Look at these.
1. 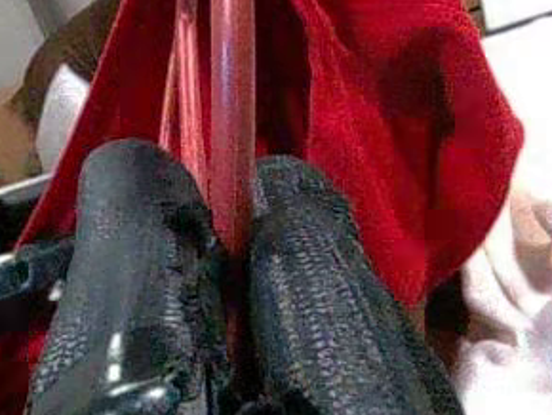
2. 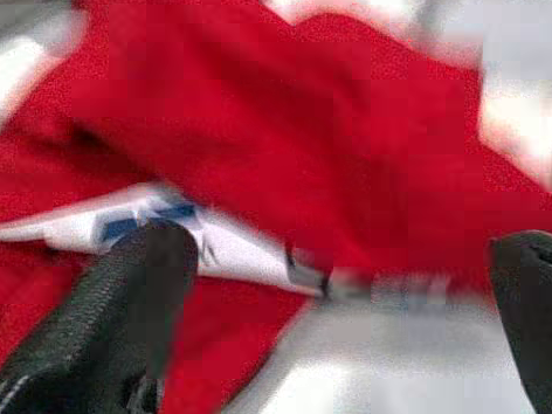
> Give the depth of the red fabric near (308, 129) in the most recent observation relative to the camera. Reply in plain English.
The red fabric near (308, 129) in the most recent observation appears at a camera distance of 181 millimetres.
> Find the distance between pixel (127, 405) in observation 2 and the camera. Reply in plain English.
Looking through the camera, pixel (127, 405) in observation 2 is about 69 millimetres away.
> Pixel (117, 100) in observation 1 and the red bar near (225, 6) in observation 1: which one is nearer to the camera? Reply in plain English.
Between pixel (117, 100) in observation 1 and the red bar near (225, 6) in observation 1, the lens is nearest to the red bar near (225, 6) in observation 1.
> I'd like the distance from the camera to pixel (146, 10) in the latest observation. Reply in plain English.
The camera sees pixel (146, 10) in the latest observation at a depth of 196 millimetres.
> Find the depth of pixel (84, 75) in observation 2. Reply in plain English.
The distance between the camera and pixel (84, 75) in observation 2 comes out to 186 millimetres.
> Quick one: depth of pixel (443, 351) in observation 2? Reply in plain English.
From where the picture was taken, pixel (443, 351) in observation 2 is about 164 millimetres away.
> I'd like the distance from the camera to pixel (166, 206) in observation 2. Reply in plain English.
Along the camera's viewing axis, pixel (166, 206) in observation 2 is 185 millimetres out.
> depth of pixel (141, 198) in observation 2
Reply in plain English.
Seen from the camera, pixel (141, 198) in observation 2 lies at a depth of 188 millimetres.
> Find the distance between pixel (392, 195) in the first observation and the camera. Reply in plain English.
The z-distance from the camera to pixel (392, 195) in the first observation is 222 millimetres.
